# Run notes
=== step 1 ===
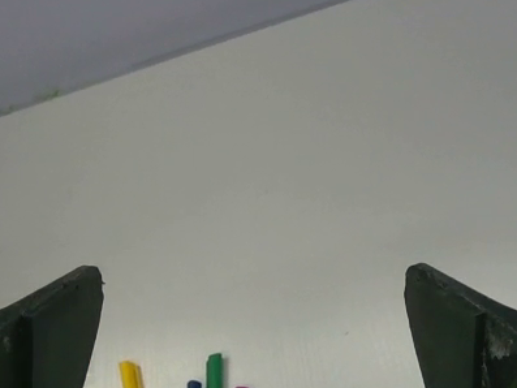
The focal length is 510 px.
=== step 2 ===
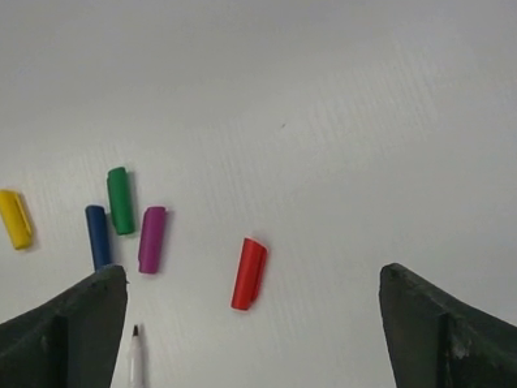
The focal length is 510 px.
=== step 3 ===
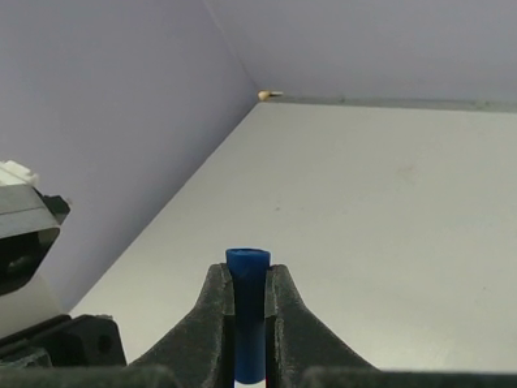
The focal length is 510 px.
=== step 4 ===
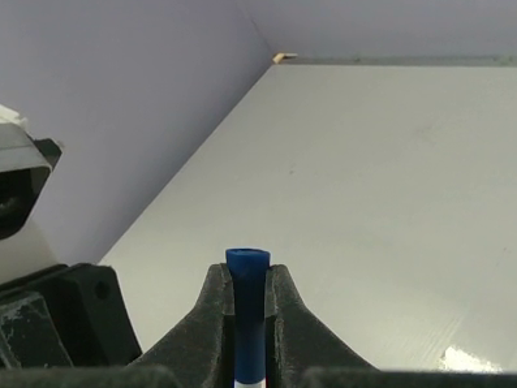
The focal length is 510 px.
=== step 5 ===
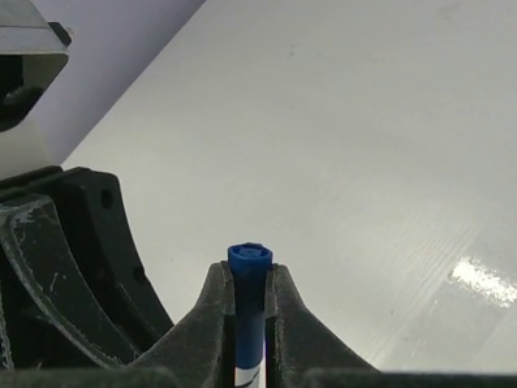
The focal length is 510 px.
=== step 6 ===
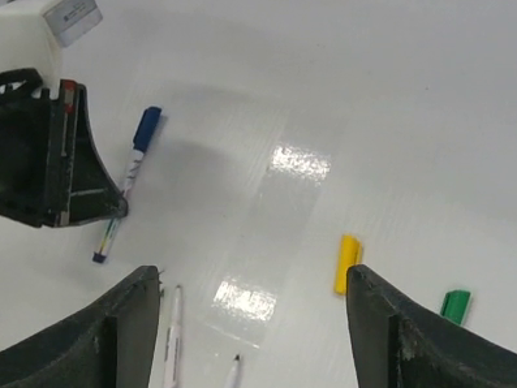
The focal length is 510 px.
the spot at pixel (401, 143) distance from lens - 38.3 centimeters
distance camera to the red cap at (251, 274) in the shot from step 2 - 29.5 centimeters
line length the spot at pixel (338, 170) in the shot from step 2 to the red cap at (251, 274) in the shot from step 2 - 8.0 centimeters
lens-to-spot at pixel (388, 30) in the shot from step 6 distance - 41.6 centimeters
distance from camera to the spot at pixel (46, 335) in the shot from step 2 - 9.3 centimeters
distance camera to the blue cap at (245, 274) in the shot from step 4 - 13.2 centimeters
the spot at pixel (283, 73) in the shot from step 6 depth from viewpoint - 43.1 centimeters
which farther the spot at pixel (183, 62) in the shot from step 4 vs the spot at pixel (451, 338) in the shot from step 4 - the spot at pixel (183, 62) in the shot from step 4
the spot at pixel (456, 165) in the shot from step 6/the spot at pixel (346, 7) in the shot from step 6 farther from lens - the spot at pixel (346, 7) in the shot from step 6
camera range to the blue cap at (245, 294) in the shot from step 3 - 12.9 centimeters
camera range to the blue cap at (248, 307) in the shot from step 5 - 12.9 centimeters
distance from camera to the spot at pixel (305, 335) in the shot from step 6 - 35.8 centimeters
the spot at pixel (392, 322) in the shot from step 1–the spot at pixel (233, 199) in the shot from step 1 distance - 19.6 centimeters
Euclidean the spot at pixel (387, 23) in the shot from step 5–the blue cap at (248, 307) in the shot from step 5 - 49.9 centimeters
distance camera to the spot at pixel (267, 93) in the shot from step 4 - 87.2 centimeters
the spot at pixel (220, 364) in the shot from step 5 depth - 7.7 centimeters
